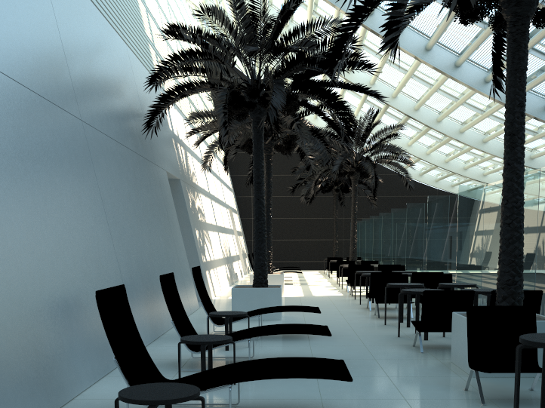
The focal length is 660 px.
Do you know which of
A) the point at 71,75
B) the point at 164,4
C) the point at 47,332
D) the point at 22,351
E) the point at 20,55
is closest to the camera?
the point at 22,351

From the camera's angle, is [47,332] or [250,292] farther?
[250,292]

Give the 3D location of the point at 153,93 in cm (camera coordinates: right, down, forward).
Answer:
(-288, -263, 1677)

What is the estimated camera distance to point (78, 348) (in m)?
6.80

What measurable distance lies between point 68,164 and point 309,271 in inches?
1116

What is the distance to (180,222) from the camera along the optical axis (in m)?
17.6

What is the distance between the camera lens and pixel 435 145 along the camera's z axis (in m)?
29.8

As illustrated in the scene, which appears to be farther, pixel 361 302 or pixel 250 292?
pixel 361 302

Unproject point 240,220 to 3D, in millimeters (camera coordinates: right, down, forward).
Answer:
(-1830, 972, 38038)

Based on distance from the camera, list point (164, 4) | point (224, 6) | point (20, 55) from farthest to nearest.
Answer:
1. point (224, 6)
2. point (164, 4)
3. point (20, 55)

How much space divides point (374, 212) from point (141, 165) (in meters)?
26.7

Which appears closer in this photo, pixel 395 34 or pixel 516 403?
pixel 516 403

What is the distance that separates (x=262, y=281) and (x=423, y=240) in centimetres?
679

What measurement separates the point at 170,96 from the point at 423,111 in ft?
47.7

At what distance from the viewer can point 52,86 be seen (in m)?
8.50

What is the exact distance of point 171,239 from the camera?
14.1m

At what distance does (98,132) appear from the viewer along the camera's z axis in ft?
33.5

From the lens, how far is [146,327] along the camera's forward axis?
32.5ft

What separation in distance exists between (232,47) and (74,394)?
9.60 metres

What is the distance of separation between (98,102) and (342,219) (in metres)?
28.4

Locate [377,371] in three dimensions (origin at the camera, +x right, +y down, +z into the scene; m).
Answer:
(1.26, 1.98, 7.62)

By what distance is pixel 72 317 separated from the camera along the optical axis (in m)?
6.89

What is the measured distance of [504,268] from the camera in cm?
778
